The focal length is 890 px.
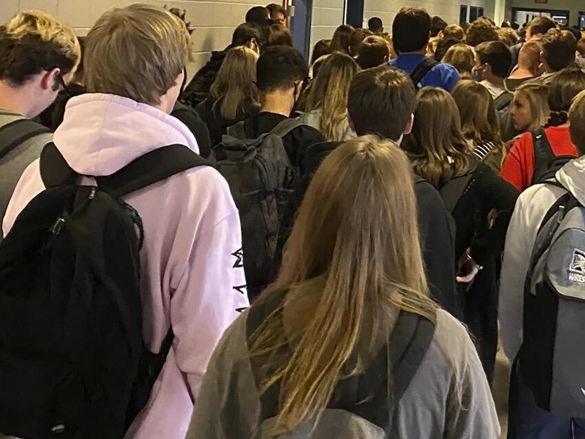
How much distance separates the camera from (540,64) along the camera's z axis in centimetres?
505

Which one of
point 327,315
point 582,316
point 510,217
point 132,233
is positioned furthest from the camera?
point 510,217

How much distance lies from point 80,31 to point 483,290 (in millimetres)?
3844

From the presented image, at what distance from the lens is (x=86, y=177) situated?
1720 mm

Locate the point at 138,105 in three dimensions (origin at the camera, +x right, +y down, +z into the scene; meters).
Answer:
(-0.30, -0.22, 1.73)

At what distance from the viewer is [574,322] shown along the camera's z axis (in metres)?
2.32

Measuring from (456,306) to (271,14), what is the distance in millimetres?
4850

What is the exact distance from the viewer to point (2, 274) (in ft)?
5.47

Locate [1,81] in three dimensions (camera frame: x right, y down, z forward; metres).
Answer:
(-0.73, -0.35, 2.26)

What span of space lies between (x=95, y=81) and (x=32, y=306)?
46cm

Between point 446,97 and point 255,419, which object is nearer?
point 255,419

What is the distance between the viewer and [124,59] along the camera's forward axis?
5.68 ft

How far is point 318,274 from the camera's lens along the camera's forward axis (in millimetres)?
1396

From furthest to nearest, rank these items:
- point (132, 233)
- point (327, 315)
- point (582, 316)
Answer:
point (582, 316)
point (132, 233)
point (327, 315)

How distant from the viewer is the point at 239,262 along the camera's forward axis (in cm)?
174

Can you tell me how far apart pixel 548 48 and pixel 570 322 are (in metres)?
2.63

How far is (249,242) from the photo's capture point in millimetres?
2743

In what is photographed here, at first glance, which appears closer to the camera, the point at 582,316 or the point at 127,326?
the point at 127,326

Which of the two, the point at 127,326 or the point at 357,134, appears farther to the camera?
the point at 357,134

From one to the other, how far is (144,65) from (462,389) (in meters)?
0.87

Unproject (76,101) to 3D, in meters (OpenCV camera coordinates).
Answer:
(-0.42, -0.23, 1.76)

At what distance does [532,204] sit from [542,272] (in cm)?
20

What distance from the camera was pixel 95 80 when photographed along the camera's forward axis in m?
1.77
